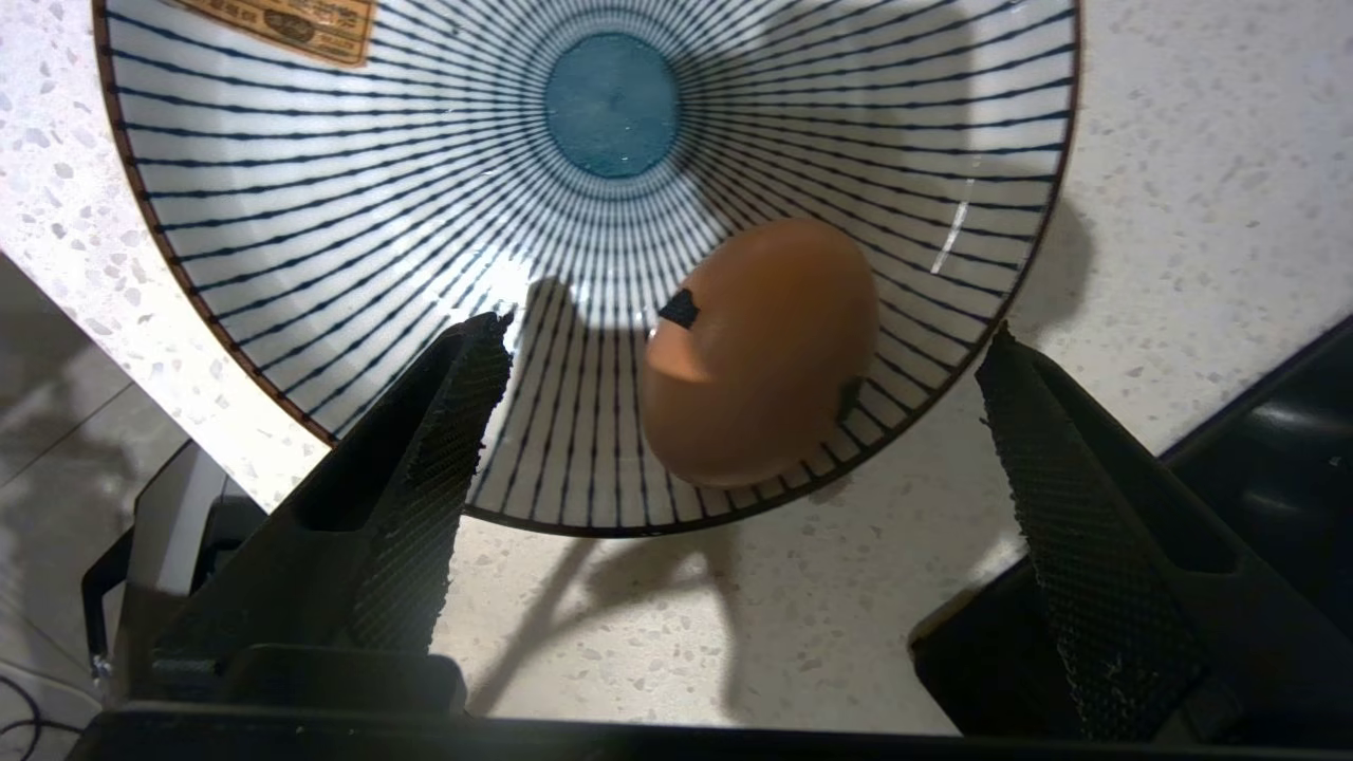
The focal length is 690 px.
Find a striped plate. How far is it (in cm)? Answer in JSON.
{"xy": [519, 170], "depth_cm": 15.0}
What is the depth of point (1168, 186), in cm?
17.3
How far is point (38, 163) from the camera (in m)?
0.15
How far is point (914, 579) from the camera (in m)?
0.19
